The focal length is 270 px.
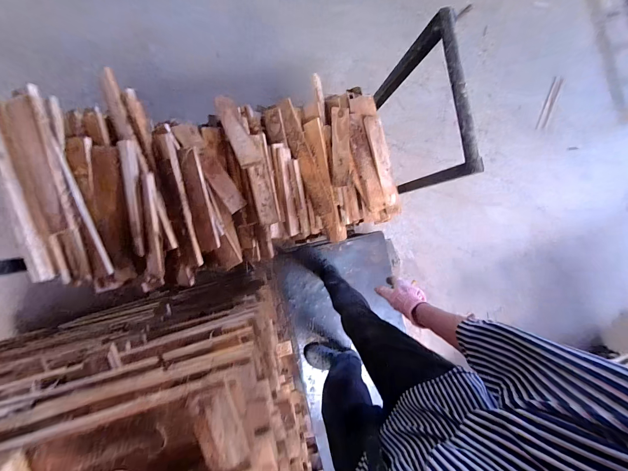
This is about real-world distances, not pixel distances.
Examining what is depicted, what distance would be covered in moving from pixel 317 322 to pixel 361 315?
53.7 cm

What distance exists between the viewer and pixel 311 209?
1.10 m

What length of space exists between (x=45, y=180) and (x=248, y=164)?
50.0 cm

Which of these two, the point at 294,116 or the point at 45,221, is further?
the point at 294,116

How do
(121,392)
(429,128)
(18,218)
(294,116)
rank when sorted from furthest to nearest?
1. (429,128)
2. (294,116)
3. (18,218)
4. (121,392)

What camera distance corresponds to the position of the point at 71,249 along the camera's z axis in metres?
0.73

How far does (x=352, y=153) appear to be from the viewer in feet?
3.43

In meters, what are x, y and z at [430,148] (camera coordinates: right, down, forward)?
(0.871, -0.655, 2.029)

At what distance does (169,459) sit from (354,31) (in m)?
2.53

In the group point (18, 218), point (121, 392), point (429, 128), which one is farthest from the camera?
point (429, 128)

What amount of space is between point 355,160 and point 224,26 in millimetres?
1754

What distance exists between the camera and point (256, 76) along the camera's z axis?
209.1 centimetres

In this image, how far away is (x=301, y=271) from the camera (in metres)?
1.13

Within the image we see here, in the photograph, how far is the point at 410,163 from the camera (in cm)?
207.6

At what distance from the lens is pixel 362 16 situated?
1.99 m

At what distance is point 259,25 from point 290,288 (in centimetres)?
202.6

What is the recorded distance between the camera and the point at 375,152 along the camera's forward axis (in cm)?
106.2

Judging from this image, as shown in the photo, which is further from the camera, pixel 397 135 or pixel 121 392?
pixel 397 135

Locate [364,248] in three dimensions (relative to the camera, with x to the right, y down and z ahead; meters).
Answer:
(0.222, 0.055, 1.182)

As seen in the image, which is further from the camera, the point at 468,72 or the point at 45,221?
the point at 468,72

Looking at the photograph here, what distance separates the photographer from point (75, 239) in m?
0.73

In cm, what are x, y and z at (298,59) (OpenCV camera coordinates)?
(-11.8, -135.2, 207.5)

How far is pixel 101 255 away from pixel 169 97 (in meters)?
1.63
